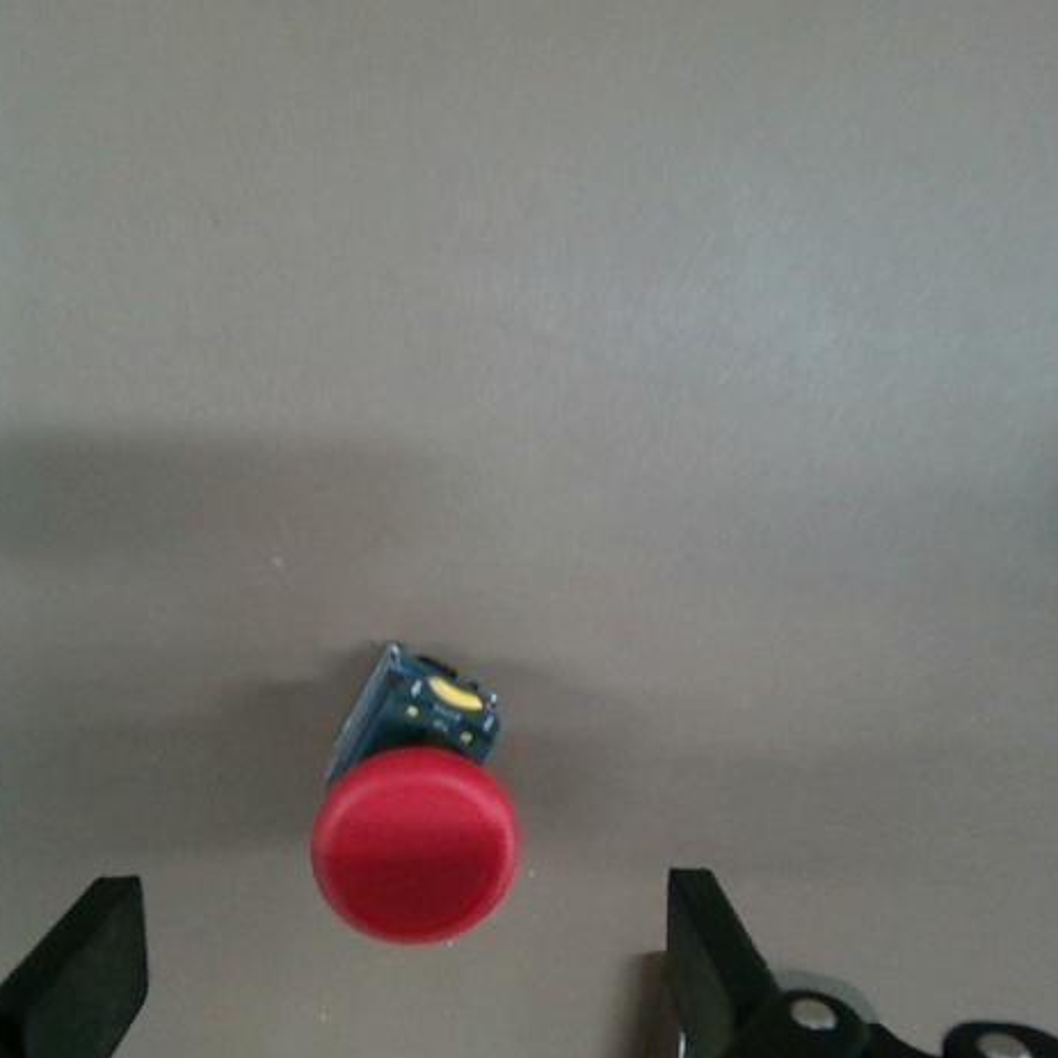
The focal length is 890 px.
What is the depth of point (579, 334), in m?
0.22
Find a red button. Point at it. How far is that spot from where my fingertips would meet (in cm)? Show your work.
Where the fingertips would meet: pixel (410, 893), depth ~ 16.4 cm
Red button: pixel (417, 835), depth ~ 15.8 cm
Ahead = object depth - fingertip depth = 15.8 - 16.4 = -0.6 cm
Right of the fingertips ~ 0.2 cm
Down from the fingertips ~ -1.3 cm
Total distance = sqrt(ahead**2 + right**2 + down**2) = sqrt((-0.6)**2 + 0.2**2 + (-1.3)**2) = 1.4 cm
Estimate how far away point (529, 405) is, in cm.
22.1
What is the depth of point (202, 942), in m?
0.24
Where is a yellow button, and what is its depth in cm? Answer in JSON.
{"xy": [446, 691], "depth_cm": 19.6}
